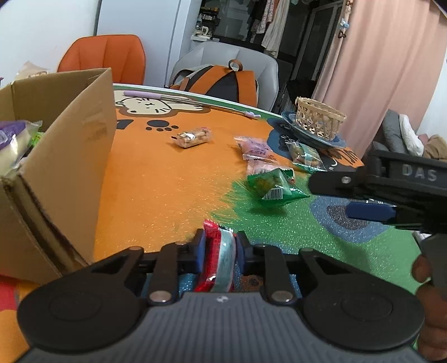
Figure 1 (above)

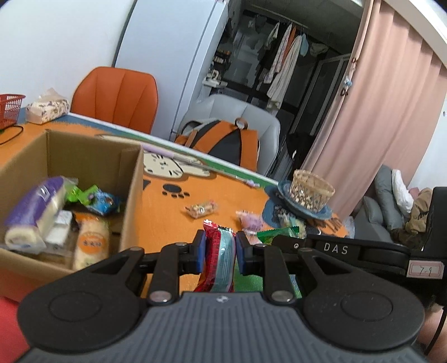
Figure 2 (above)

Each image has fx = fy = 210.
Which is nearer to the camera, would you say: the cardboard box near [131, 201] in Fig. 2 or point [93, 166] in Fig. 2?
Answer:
the cardboard box near [131, 201] in Fig. 2
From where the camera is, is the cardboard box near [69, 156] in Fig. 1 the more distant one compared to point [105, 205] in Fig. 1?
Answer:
no
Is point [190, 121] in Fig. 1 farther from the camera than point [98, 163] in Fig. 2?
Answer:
yes
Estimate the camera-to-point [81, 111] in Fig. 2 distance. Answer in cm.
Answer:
~82.5 centimetres
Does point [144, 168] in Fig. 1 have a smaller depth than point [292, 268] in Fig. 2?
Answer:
no
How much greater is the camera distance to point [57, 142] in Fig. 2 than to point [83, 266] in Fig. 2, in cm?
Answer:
~6.5 centimetres
